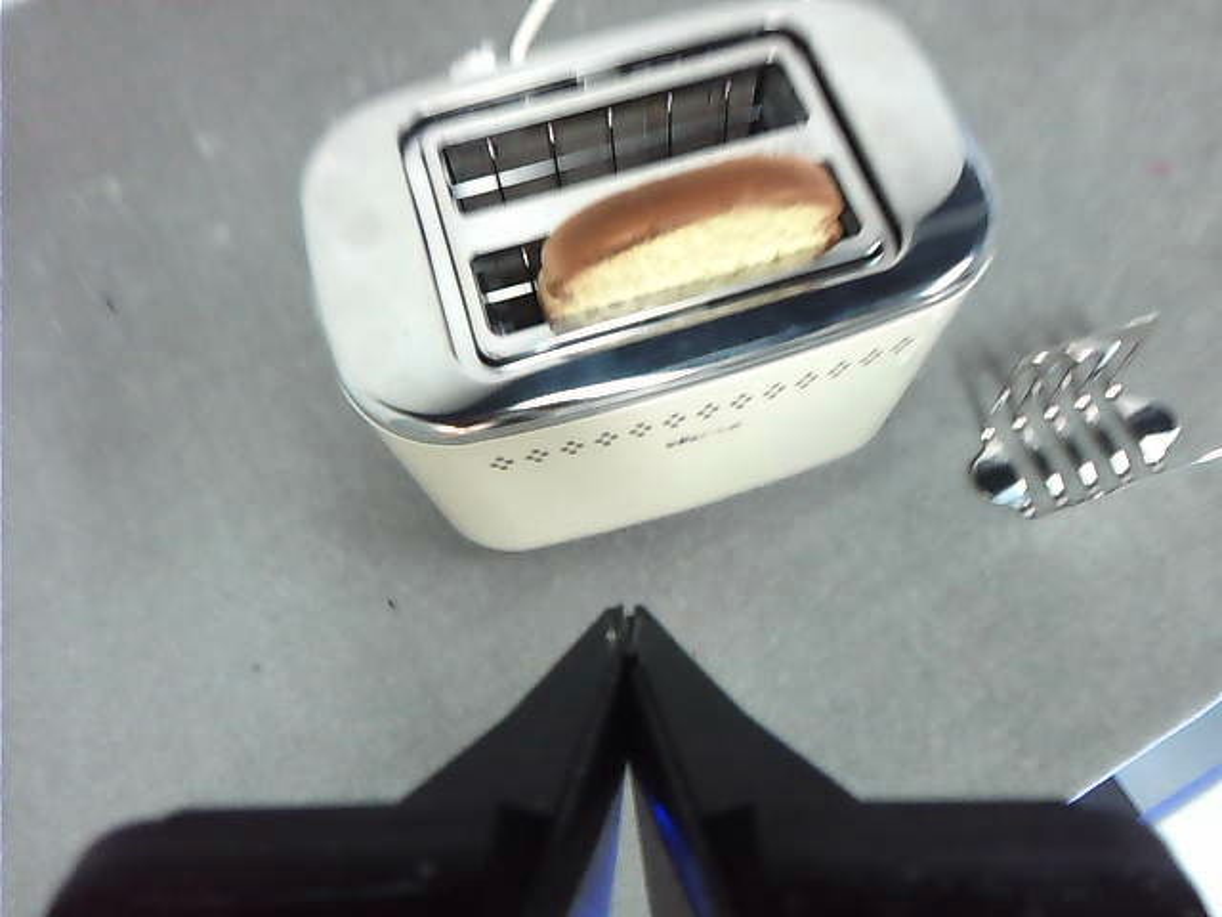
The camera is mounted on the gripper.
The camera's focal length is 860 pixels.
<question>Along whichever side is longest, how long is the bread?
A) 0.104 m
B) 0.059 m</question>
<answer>A</answer>
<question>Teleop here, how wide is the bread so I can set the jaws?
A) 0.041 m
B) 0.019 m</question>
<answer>A</answer>
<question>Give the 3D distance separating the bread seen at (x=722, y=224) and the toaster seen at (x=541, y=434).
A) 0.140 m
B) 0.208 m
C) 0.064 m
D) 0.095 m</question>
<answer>D</answer>
